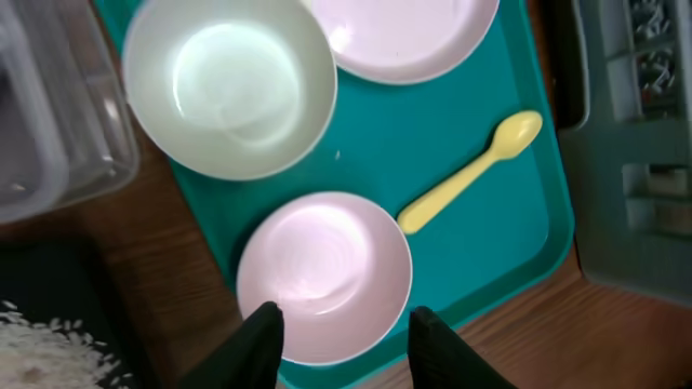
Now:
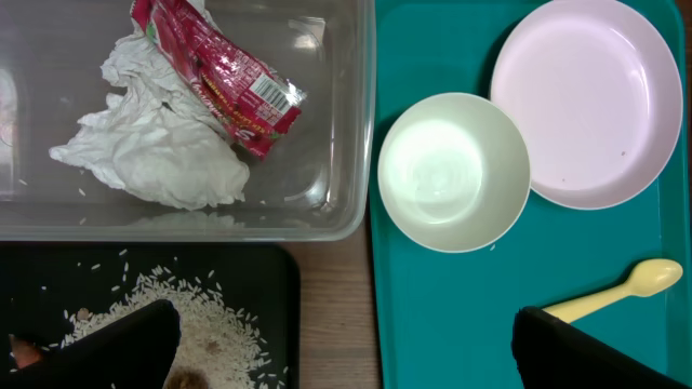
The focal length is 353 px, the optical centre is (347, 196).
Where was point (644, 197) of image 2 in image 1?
[491, 50]
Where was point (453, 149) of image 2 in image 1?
[251, 51]
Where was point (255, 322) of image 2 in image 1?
[81, 327]
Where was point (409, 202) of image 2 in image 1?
[218, 131]
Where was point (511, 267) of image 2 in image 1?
[367, 169]
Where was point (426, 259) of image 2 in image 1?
[266, 191]
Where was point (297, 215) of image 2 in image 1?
[78, 189]
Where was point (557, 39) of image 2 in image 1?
out of view
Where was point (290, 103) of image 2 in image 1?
out of view
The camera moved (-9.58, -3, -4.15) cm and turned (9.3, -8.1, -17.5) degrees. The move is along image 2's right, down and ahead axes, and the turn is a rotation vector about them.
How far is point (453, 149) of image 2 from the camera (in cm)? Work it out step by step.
In image 1: (251, 51)
Lens distortion: small
Corrected for the turn = (251, 51) rotated by (-9.3, 8.1, 17.5) degrees = (342, 103)
Parallax in x = 342 - 453 = -111 px
Pixels from centre = 342 - 347 = -5 px
Depth = (focal length * move right - pixels from centre * move ahead) / parallax = (353 * (-9.58) - (-5) * (-4.15)) / (-111) = (-3381.74 - 20.75) / (-111) = -3402.49 / (-111) = 30.7 cm
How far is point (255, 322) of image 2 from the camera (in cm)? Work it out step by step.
In image 1: (81, 327)
Lens distortion: small
Corrected for the turn = (81, 327) rotated by (-9.3, 8.1, 17.5) degrees = (107, 301)
Parallax in x = 107 - 255 = -148 px
Pixels from centre = 107 - 347 = -240 px
Depth = (focal length * move right - pixels from centre * move ahead) / parallax = (353 * (-9.58) - (-240) * (-4.15)) / (-148) = (-3381.74 - 996) / (-148) = -4377.74 / (-148) = 29.6 cm
